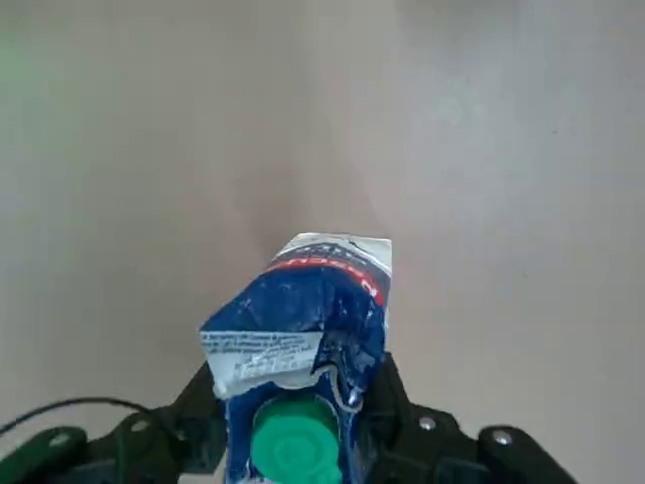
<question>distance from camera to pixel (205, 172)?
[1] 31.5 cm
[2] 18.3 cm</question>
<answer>1</answer>
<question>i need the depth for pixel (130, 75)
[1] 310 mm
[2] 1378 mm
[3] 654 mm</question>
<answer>1</answer>
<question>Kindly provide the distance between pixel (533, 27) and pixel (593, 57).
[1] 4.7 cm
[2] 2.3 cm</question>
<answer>1</answer>
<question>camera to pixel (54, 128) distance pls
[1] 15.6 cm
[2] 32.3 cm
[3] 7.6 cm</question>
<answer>2</answer>
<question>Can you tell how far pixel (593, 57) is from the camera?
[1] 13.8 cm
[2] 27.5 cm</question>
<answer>2</answer>
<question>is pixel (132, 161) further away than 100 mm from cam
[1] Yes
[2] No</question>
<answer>1</answer>
